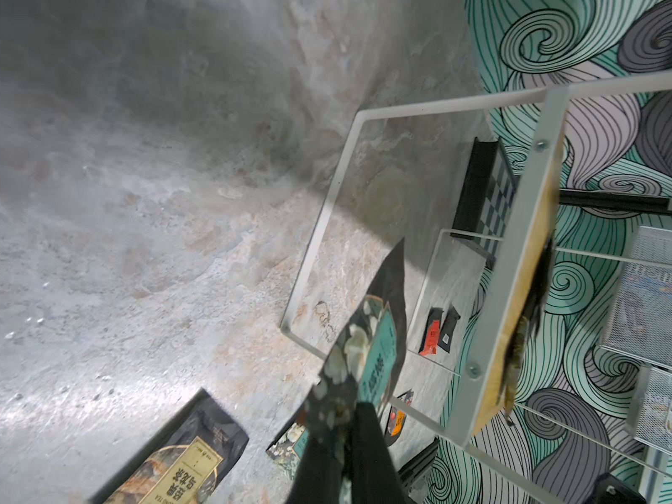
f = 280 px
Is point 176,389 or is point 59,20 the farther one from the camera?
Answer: The more distant is point 176,389.
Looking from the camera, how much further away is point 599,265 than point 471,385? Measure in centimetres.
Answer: Looks like 55.6 cm.
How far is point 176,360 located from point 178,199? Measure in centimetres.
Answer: That's roughly 9.8 cm.
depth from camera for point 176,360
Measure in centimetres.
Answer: Maybe 18.8 cm.
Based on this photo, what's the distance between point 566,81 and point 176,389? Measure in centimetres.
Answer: I get 68.6 cm.
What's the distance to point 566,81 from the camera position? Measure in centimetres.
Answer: It's 47.9 cm away.
